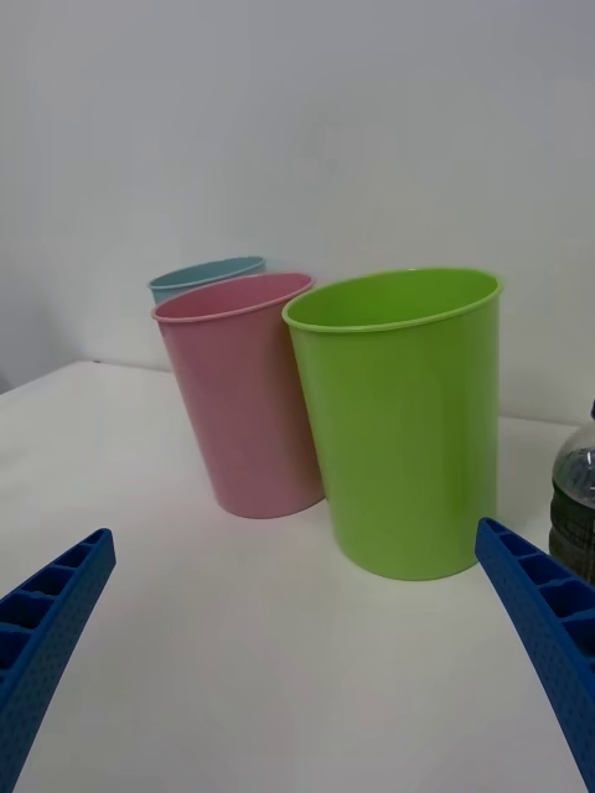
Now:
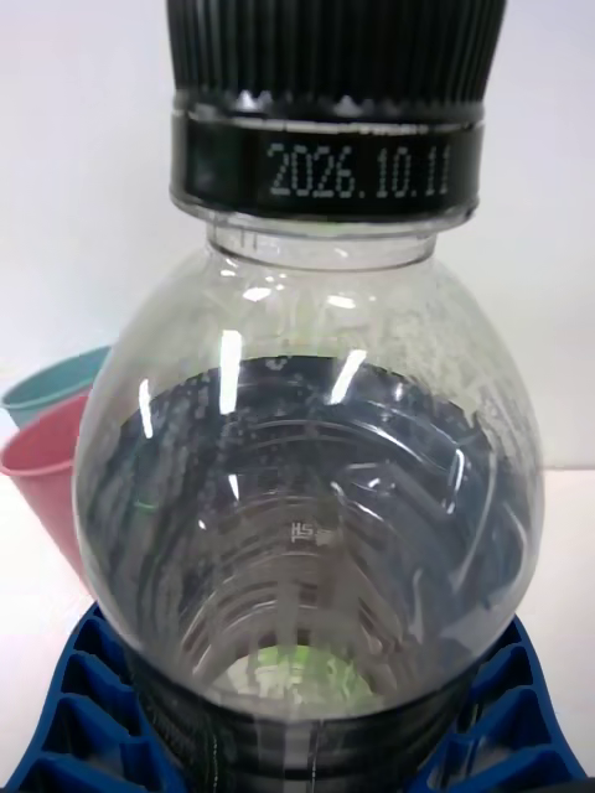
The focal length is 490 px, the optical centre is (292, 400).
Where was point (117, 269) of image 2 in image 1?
[260, 183]
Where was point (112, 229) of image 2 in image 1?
[263, 145]
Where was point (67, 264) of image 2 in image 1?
[217, 175]
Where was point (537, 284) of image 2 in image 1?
out of view
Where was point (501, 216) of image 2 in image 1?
out of view
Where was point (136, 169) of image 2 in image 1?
[297, 89]
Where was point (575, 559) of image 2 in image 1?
out of view
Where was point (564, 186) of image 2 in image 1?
out of view
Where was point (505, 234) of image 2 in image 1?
out of view
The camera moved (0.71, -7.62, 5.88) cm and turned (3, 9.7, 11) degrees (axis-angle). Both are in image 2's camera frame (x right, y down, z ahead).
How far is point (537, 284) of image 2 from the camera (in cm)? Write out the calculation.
Match in image 1: out of view, so can't triangulate
Depth ≈ 43.4 cm
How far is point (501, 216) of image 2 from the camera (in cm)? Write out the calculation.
Match in image 1: out of view, so can't triangulate
Depth ≈ 41.7 cm
